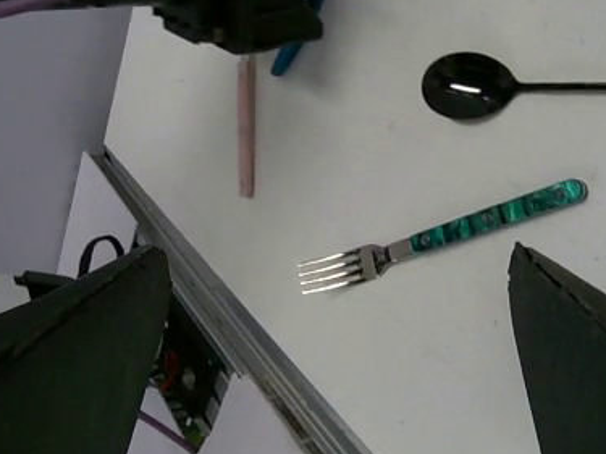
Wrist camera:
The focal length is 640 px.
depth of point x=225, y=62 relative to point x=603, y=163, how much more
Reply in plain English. Around 280 mm, I think.
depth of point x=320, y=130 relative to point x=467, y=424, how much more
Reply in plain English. Around 103 mm, I think.
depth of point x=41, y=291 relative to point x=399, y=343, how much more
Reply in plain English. Around 141 mm, I think.
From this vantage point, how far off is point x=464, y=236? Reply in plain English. I'd estimate 358 mm.
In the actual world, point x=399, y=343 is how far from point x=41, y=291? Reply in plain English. roughly 314 mm
